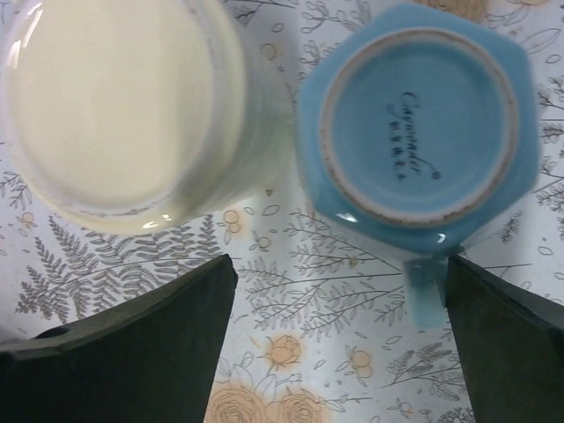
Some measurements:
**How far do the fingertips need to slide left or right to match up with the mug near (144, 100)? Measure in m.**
left: 0.066 metres

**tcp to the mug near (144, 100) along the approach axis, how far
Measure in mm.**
approximately 32 millimetres

